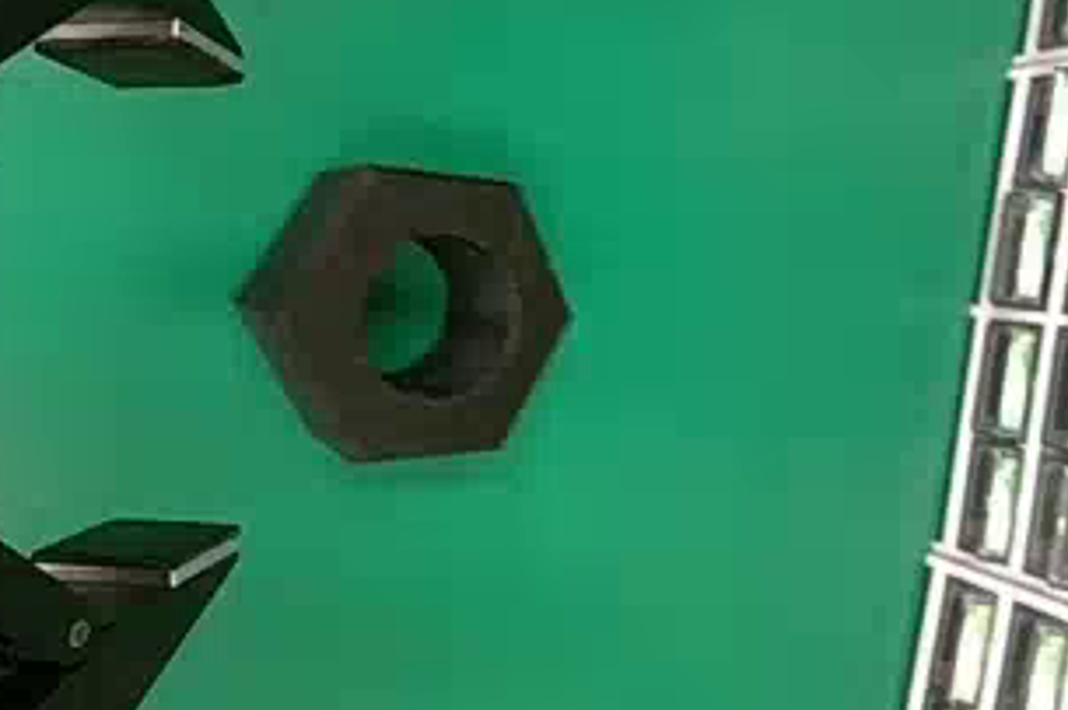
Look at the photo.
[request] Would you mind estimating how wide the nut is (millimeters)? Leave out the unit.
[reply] 98
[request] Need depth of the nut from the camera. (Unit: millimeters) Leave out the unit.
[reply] 205
